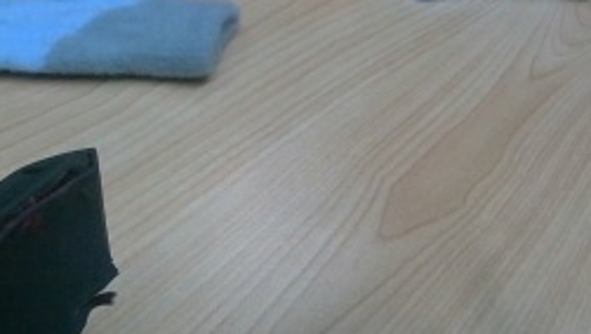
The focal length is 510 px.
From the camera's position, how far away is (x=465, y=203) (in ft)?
0.567

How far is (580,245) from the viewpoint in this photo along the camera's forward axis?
0.162 m

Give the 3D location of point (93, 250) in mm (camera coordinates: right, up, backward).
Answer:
(-33, -14, -85)

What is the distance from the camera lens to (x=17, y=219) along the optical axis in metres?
0.067

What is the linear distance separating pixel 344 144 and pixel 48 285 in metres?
0.131

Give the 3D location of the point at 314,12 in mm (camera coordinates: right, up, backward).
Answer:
(10, 81, -267)

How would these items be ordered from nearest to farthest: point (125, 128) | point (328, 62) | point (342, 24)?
point (125, 128), point (328, 62), point (342, 24)

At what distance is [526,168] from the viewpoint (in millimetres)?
188

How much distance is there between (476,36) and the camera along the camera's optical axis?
260 millimetres

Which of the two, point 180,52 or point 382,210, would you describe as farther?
point 180,52

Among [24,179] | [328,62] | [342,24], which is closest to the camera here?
[24,179]

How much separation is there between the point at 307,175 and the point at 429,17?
145 mm

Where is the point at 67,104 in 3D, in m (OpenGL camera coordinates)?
(-0.087, 0.024, -0.198)

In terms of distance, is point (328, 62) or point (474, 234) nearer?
point (474, 234)

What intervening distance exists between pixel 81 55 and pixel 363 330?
152 millimetres

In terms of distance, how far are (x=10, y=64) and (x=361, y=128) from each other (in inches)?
5.56

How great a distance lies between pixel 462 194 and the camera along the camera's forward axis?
0.577ft

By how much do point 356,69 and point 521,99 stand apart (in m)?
0.074

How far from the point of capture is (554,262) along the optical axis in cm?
15.6

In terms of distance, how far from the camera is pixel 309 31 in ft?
0.829

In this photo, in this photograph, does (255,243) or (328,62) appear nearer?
(255,243)

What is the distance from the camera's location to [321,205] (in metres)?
0.167
